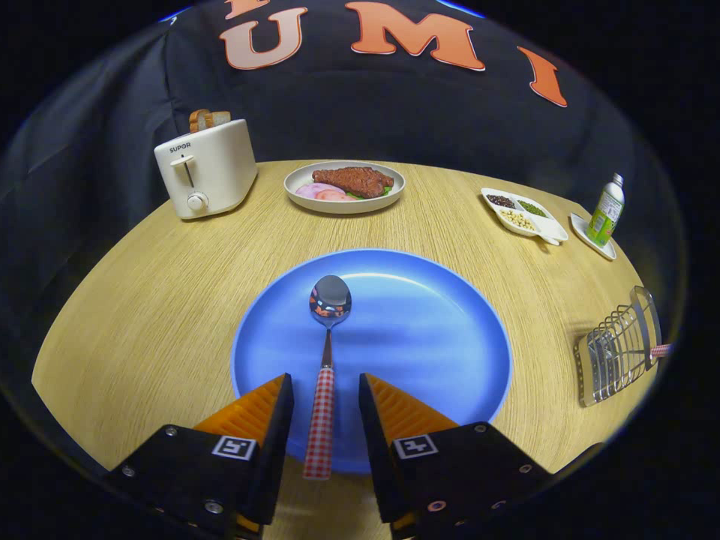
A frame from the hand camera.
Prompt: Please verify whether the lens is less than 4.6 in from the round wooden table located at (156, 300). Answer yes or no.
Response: No

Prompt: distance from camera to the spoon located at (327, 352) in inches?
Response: The depth is 6.1 in.

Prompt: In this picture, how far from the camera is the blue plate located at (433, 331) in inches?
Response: Estimated at 7.4 in.

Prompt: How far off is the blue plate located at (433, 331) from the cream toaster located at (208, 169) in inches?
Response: roughly 14.4 in

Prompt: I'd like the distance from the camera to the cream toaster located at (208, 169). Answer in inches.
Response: 10.9 in.

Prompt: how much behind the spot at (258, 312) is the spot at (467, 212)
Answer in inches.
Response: Around 7.8 in deeper.

